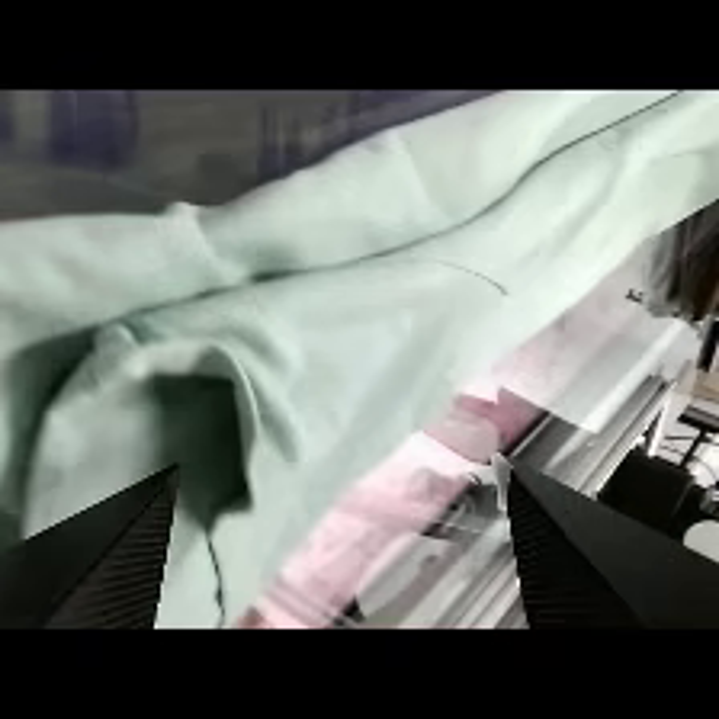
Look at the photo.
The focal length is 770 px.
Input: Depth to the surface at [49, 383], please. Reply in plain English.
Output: The depth is 21.1 centimetres.
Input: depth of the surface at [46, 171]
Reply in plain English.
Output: The depth is 18.9 centimetres.
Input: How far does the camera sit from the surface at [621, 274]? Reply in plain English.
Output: Estimated at 62.6 centimetres.
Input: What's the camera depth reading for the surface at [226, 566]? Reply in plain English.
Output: Depth: 31.0 centimetres.
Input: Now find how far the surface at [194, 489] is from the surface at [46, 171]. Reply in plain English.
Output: 12.7 centimetres or so.
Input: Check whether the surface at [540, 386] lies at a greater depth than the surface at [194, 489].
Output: yes
